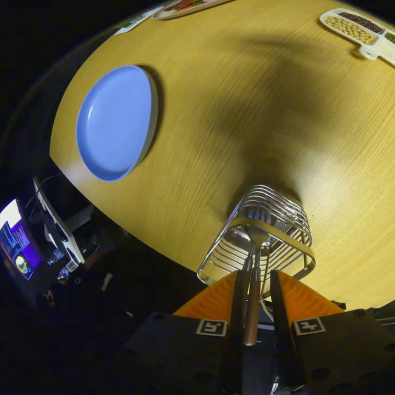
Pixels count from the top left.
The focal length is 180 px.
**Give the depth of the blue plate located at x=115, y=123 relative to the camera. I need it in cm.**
25.0cm

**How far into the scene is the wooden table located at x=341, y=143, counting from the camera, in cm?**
13.5cm

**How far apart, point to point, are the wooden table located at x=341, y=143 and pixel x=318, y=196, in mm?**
76mm

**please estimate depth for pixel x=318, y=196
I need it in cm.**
17.0cm

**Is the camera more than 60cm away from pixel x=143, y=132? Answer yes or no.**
no

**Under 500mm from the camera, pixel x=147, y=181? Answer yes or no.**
yes

